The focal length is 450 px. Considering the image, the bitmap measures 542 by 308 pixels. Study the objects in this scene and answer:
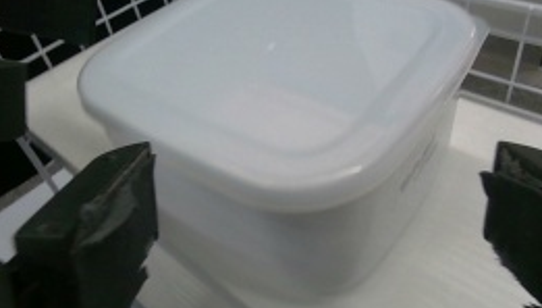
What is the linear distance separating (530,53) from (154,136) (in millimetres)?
1822

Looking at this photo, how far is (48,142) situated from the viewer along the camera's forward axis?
24.7 centimetres

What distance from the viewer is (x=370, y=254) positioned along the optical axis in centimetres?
15.5

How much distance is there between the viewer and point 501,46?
1.694 m

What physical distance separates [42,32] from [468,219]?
194 millimetres

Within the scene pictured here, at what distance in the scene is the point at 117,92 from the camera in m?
0.156

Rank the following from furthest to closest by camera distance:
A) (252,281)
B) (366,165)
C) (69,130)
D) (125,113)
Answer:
(69,130) > (252,281) > (125,113) > (366,165)

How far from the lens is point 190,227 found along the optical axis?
179mm

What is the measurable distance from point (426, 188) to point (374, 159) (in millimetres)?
83

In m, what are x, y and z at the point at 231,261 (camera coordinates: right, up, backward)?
(-0.015, -0.040, -0.172)

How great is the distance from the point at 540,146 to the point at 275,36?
0.410ft

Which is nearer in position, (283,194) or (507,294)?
(283,194)

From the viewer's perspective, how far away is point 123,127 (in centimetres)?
14.5

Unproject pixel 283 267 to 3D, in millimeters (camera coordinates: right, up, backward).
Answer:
(4, -38, -153)

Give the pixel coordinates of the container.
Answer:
(281, 92)

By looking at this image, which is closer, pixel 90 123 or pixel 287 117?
pixel 287 117

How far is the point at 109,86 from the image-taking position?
0.160m

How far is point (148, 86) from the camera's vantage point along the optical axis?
0.156 meters
